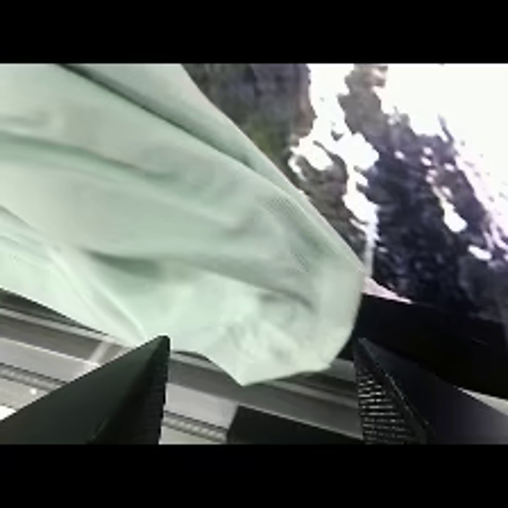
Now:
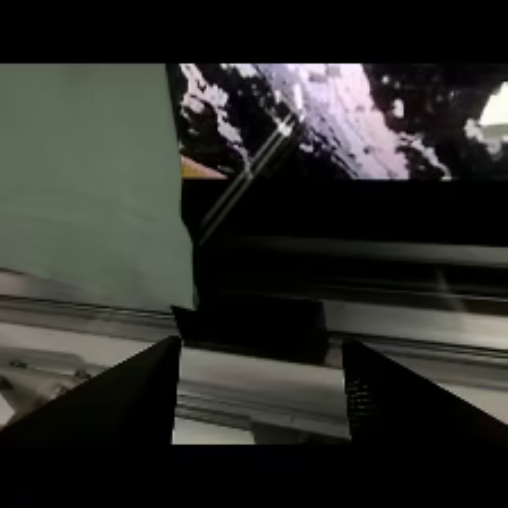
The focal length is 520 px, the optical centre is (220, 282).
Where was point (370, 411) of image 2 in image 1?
on the gripper
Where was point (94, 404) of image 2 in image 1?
on the gripper
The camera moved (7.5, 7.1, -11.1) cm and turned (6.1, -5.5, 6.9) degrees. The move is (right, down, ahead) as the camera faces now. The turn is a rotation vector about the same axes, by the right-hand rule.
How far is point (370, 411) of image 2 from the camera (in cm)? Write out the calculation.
Same point in image 1: it moves with the camera, so can't triangulate
Depth ≈ 15.1 cm
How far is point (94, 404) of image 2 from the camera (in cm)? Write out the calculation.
Same point in image 1: it moves with the camera, so can't triangulate
Depth ≈ 12.0 cm
